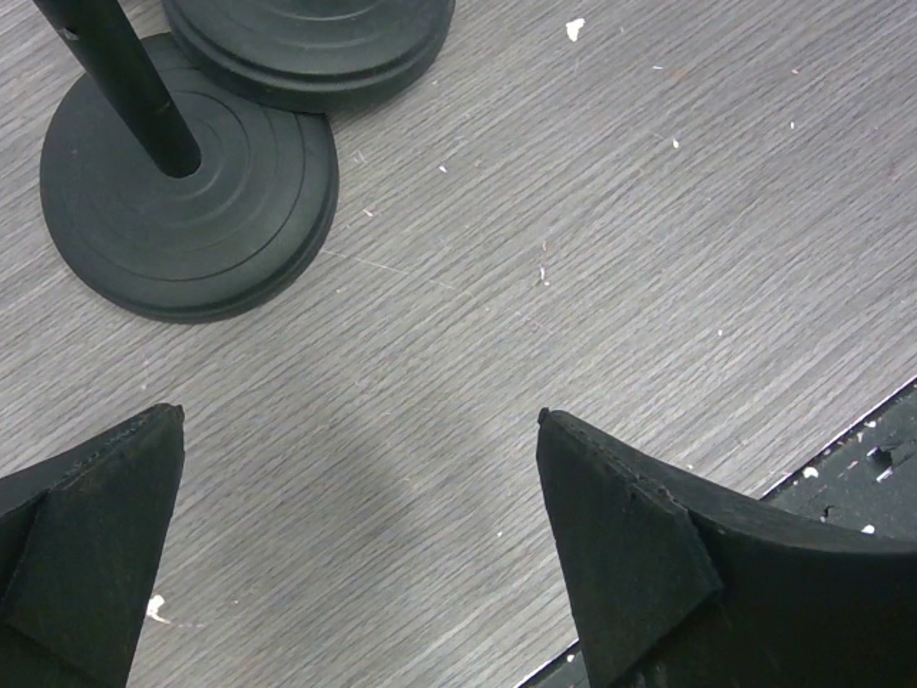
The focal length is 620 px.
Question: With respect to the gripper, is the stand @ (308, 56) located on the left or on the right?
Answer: left

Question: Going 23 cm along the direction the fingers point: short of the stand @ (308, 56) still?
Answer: no

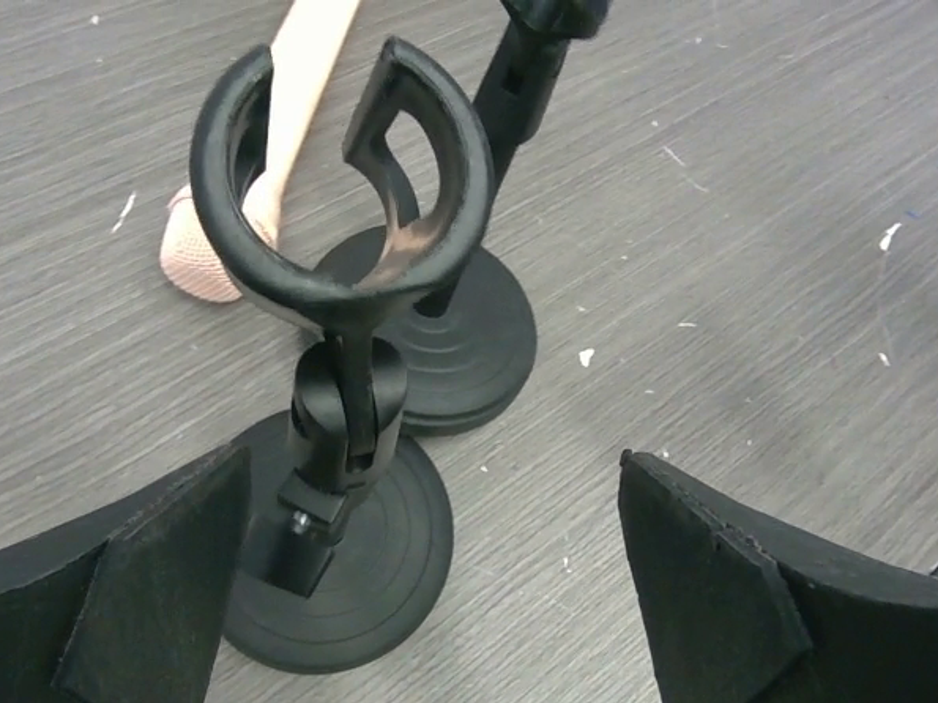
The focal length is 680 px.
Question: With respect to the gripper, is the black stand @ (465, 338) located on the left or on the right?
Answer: right

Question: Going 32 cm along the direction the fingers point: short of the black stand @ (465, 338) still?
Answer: no

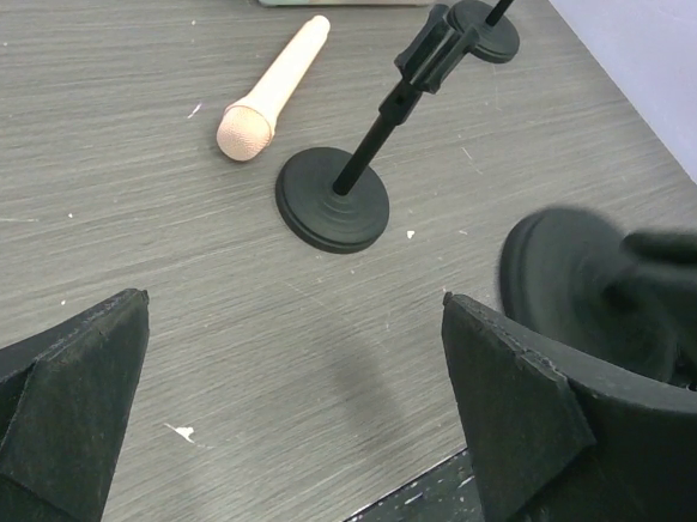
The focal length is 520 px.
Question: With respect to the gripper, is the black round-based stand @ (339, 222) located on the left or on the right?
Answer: right

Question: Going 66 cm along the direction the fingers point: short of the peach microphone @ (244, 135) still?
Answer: no

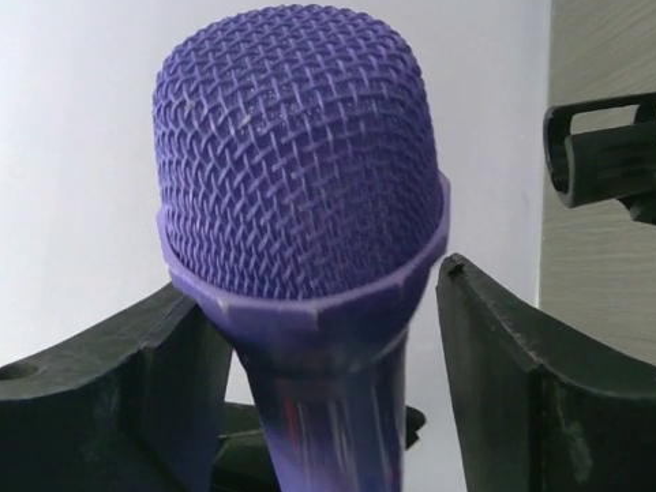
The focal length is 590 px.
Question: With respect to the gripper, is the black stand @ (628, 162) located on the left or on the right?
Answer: right

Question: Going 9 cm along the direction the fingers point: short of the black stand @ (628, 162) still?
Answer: no

